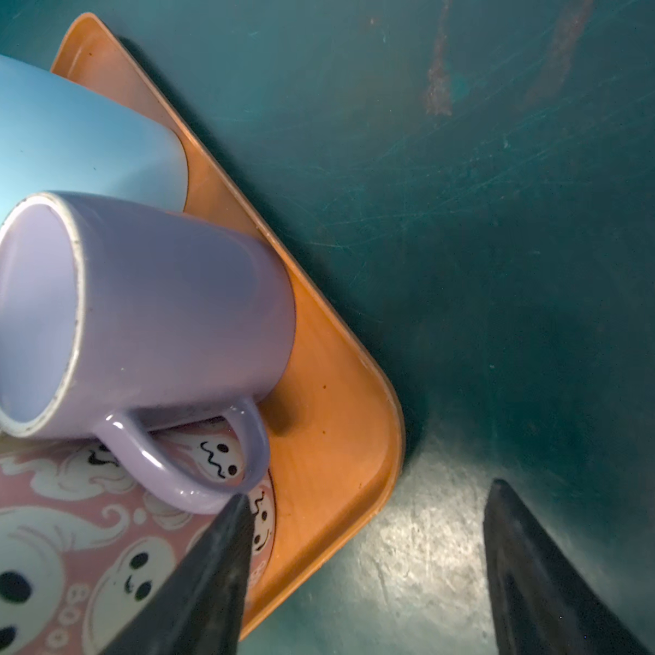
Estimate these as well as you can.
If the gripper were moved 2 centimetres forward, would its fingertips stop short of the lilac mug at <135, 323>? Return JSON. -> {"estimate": true}
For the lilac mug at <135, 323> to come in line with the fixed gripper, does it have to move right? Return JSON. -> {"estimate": true}
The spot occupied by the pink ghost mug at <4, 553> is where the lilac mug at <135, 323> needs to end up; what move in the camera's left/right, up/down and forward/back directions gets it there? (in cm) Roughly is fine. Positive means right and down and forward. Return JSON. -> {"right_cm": -2, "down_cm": 5, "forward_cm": -2}
